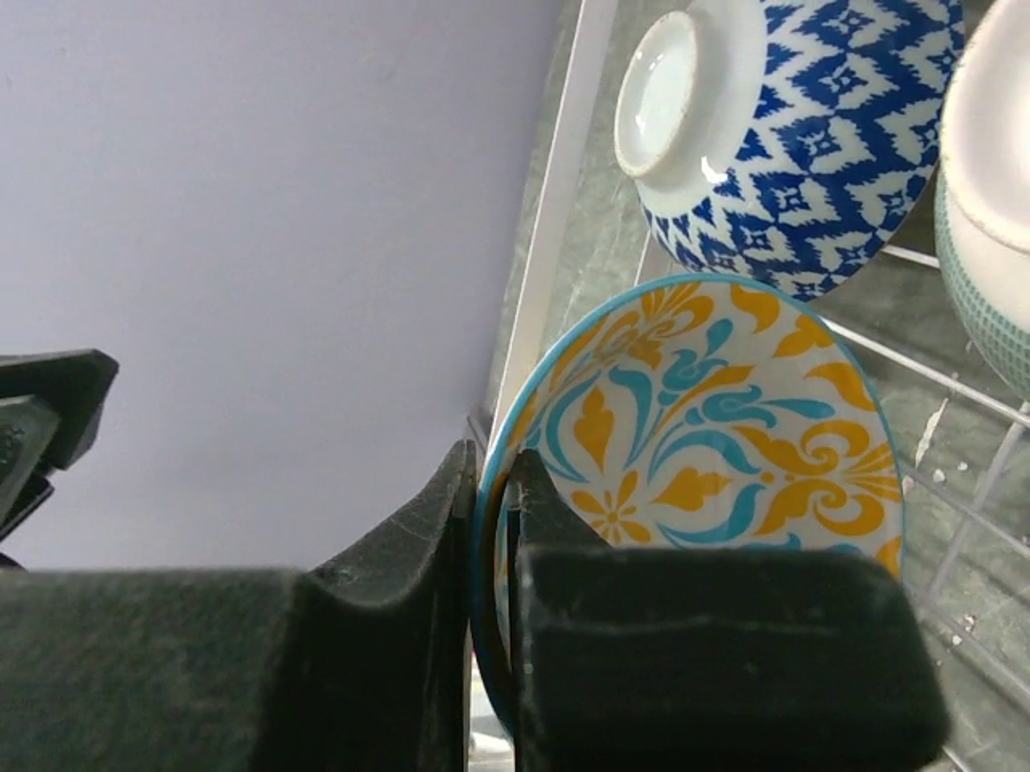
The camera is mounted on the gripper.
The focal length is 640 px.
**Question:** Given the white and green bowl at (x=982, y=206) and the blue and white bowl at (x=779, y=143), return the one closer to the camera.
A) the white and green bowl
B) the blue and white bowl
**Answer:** A

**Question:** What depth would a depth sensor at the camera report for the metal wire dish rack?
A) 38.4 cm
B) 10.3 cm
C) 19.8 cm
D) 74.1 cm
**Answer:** C

